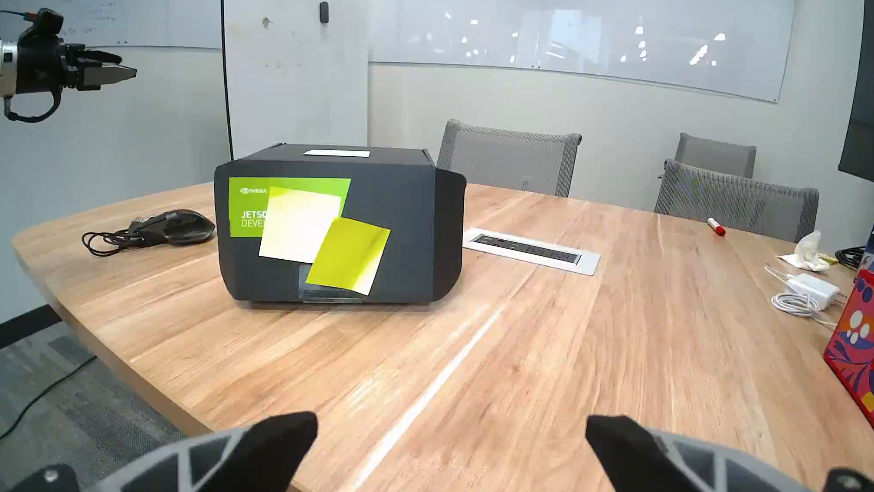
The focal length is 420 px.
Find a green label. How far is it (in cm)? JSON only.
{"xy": [245, 191], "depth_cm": 43.6}
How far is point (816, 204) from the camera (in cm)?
102.3
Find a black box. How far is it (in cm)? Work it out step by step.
Location: (400, 194)
Endpoints: (217, 222), (462, 224)
Size in pixels = sqrt((462 - 217)^2 + (224 - 222)^2) = 245 px
True size: about 27.7 cm
Distance = focal length * true size / size in pixels = 420 * 27.7 / 245 = 47.5 cm
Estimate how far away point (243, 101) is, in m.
2.17
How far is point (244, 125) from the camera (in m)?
2.22
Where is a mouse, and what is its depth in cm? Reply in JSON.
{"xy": [180, 227], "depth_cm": 63.3}
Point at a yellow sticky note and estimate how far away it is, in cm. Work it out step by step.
Location: (353, 245)
Endpoints: (337, 287), (359, 221)
Size in pixels = sqrt((359 - 337)^2 + (287 - 221)^2) = 70 px
True size: about 7.6 cm
Distance = focal length * true size / size in pixels = 420 * 7.6 / 70 = 45.6 cm
